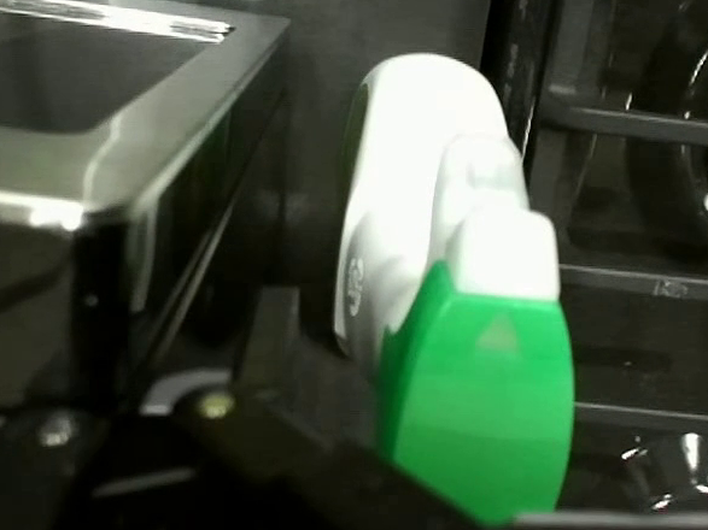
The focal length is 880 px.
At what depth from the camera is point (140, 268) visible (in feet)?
0.391

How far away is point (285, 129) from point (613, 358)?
0.626 feet

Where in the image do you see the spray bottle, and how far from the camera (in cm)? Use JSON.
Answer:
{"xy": [477, 392], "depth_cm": 15.9}

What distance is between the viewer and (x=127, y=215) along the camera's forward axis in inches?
4.47

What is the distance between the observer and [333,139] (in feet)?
1.378

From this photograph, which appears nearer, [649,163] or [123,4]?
[123,4]

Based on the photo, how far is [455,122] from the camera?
0.286 metres

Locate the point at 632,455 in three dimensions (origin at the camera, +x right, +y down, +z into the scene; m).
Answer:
(0.142, 0.097, 0.450)

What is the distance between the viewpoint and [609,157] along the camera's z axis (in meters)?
0.382

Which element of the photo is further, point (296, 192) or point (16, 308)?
point (296, 192)

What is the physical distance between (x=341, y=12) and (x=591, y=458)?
0.839 feet

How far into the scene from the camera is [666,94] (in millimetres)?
376

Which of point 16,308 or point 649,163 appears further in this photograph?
point 649,163

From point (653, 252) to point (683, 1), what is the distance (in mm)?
114

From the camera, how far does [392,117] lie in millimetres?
292

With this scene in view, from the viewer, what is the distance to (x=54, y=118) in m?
0.151

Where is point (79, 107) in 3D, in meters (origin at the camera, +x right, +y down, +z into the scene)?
(-0.050, -0.029, 0.162)

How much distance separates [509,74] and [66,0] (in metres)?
0.174
